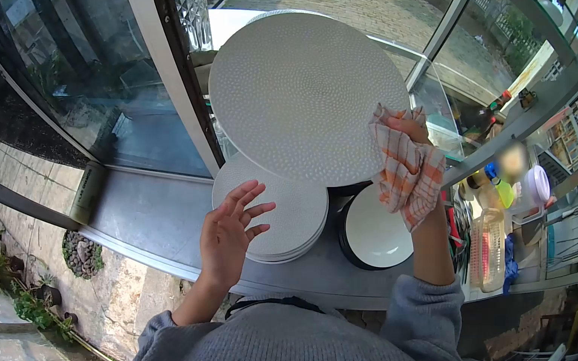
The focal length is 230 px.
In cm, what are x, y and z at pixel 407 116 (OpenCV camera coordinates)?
(11.9, -6.2, 20.4)

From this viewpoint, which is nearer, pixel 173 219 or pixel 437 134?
pixel 173 219

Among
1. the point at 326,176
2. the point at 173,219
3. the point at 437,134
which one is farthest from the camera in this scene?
the point at 437,134

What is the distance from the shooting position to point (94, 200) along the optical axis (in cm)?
46.3

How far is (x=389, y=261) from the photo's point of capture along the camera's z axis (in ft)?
1.310

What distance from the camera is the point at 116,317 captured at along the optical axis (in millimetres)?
1249

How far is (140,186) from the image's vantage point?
1.660 feet

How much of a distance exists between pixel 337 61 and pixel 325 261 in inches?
16.39

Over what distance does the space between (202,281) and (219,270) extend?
3.0 centimetres

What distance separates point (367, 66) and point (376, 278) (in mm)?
477

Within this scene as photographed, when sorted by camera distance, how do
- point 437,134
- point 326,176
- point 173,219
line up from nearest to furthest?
1. point 326,176
2. point 173,219
3. point 437,134

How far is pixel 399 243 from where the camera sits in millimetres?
403

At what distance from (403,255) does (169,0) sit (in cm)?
51.7

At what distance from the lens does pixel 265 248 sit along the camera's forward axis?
388mm

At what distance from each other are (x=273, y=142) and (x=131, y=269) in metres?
1.857

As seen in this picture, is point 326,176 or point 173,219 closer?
point 326,176

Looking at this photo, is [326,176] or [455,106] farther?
[455,106]

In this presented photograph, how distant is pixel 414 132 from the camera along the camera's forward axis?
0.640ft

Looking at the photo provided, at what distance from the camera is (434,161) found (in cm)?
16.4

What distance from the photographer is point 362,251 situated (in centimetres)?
41.1

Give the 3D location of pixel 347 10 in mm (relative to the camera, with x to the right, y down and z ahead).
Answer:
(1144, -3130, 3351)

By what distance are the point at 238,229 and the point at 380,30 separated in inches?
171.43

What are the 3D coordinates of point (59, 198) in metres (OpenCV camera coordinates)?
(-2.632, 0.245, 1.670)
